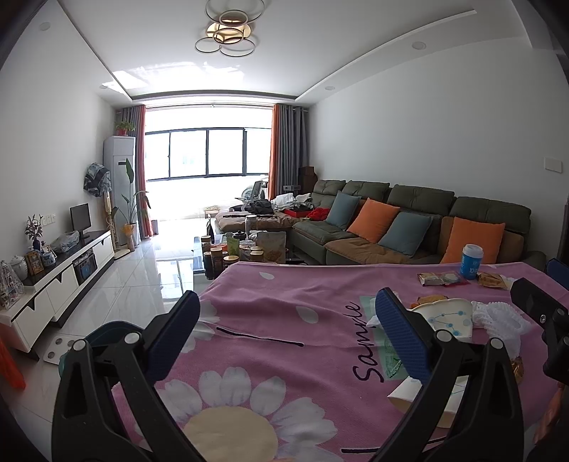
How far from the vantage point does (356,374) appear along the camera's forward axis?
18.8cm

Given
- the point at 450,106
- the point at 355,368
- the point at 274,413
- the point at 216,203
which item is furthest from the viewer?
the point at 216,203

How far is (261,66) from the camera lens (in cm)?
217.5

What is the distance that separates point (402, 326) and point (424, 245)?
1665 millimetres

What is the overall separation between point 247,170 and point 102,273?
3.892m

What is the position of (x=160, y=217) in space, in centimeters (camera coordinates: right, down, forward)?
(-270.6, -24.3, 409.8)

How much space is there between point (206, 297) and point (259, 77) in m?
3.138

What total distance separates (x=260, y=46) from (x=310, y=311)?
250.2 cm

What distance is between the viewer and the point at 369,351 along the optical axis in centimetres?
22.2

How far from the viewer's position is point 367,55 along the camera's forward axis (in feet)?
5.508

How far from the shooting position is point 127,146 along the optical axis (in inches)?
96.81

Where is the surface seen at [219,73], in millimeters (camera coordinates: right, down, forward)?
(-904, -2057, 2244)

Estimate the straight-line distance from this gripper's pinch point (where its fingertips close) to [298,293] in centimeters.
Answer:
24.1

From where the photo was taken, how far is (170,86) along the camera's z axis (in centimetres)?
236.9

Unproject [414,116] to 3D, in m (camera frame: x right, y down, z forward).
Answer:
(1.256, -1.126, 1.702)

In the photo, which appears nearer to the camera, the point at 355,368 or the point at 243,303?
the point at 355,368

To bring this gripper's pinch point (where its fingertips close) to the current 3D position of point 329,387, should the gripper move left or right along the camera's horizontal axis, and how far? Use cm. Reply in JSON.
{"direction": "right", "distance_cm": 4.1}

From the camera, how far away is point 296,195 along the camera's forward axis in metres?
3.685

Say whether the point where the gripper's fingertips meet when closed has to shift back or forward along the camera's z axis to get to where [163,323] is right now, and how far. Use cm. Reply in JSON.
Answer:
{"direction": "back", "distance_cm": 6.0}

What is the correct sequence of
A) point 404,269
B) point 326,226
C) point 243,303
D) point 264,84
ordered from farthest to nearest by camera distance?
point 264,84 → point 326,226 → point 404,269 → point 243,303

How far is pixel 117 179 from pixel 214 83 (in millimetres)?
1978

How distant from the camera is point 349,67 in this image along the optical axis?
2.018 meters

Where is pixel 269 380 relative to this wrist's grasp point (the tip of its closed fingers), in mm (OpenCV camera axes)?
(-19, 120, 54)

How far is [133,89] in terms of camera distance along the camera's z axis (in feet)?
6.840

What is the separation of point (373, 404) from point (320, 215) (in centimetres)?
247.8

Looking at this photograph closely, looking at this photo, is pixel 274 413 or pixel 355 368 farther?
pixel 355 368

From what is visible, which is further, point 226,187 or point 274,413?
point 226,187
